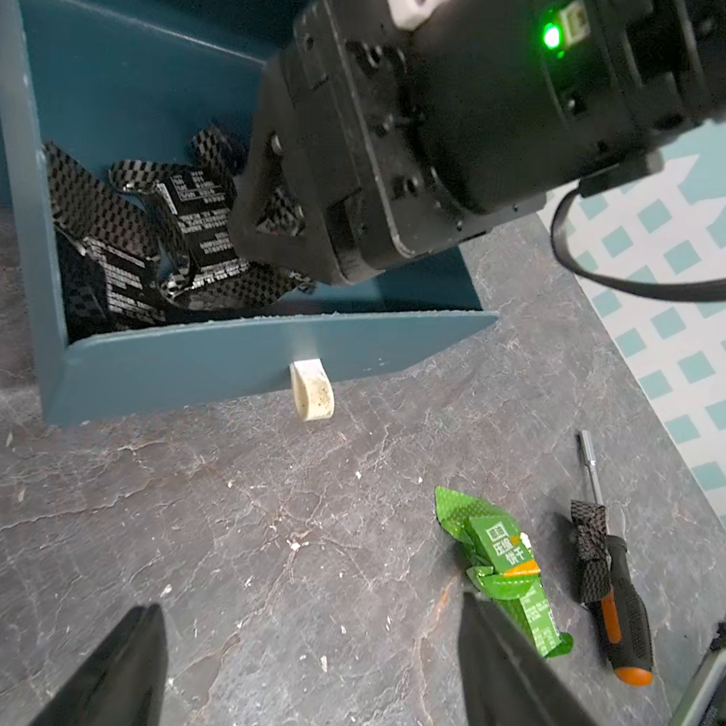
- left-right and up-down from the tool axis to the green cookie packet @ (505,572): Right 121 mm, then down 145 mm
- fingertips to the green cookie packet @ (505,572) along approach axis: 141 mm
